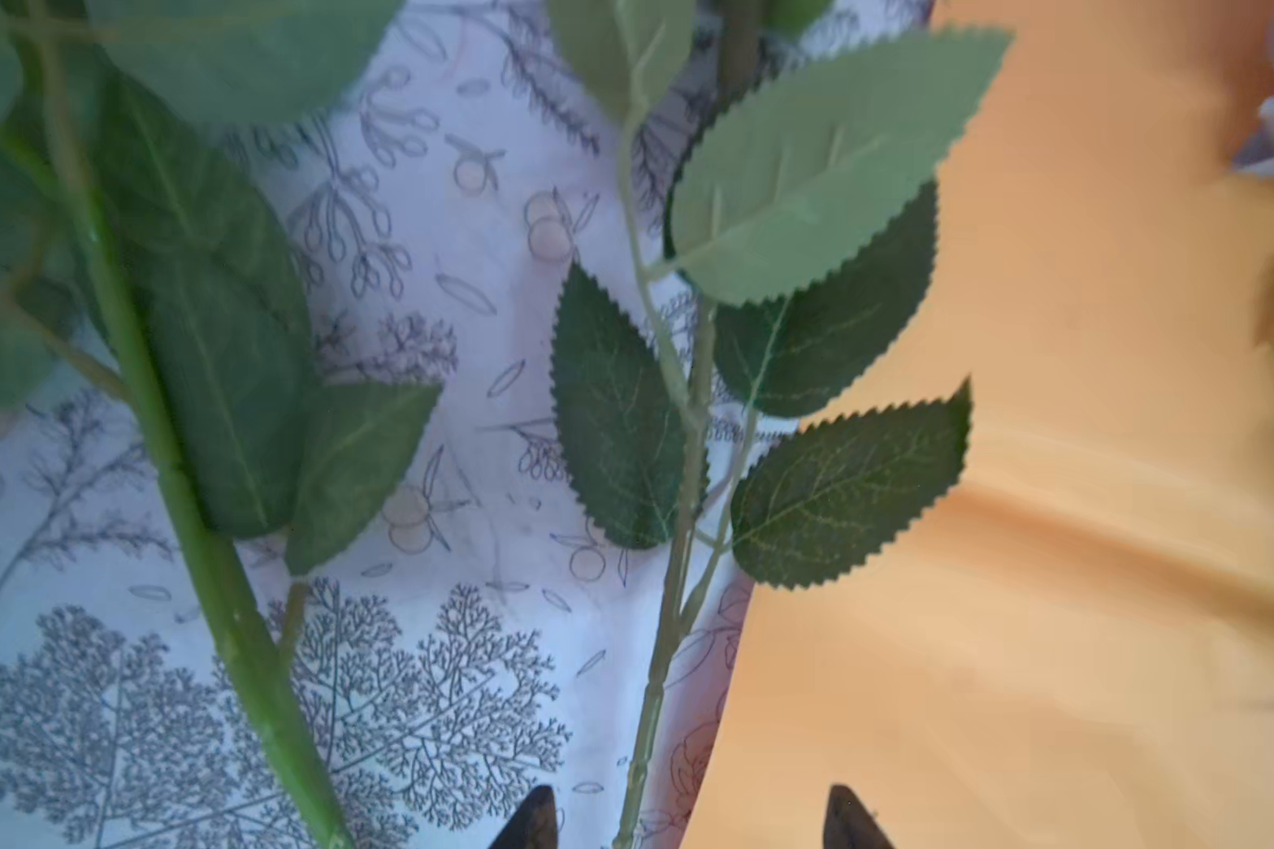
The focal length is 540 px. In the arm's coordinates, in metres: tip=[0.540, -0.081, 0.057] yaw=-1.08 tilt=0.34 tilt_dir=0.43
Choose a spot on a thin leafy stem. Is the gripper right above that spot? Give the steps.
Thin leafy stem: at (671, 582)
Going straight down, the gripper lands at: (686, 701)
Offset right in the picture ≈ -0.004 m
Offset up in the picture ≈ 0.029 m
Picture right, in the arm's axes = (cos(yaw), sin(yaw)) = (cos(-1.08), sin(-1.08)) = (0.471, -0.882)
Picture up, in the arm's axes = (-sin(yaw), cos(yaw)) = (0.882, 0.471)
Move = offset right × picture right + offset up × picture up = -0.004 × (0.471, -0.882) + 0.029 × (0.882, 0.471) = (0.024, 0.017) m
New position = tip + move = (0.540, -0.081) + (0.024, 0.017) = (0.564, -0.064) m
Length of the move = √(0.024² + 0.017²) = 0.029 m
Lined up (within 0.02 m)? 0.029 ≥ 0.02, so no
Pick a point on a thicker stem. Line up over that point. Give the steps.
Thicker stem: at (216, 565)
Going straight down, the gripper lands at: (686, 701)
Offset right in the picture ≈ -0.102 m
Offset up in the picture ≈ 0.035 m
Picture right, in the arm's axes = (cos(yaw), sin(yaw)) = (cos(-1.08), sin(-1.08)) = (0.471, -0.882)
Picture up, in the arm's axes = (-sin(yaw), cos(yaw)) = (0.882, 0.471)
Move = offset right × picture right + offset up × picture up = -0.102 × (0.471, -0.882) + 0.035 × (0.882, 0.471) = (-0.017, 0.106) m
New position = tip + move = (0.540, -0.081) + (-0.017, 0.106) = (0.523, 0.025) m
Length of the move = √((-0.017)² + 0.106²) = 0.107 m
Already lined up (within 0.02 m)? 0.107 ≥ 0.02, so no
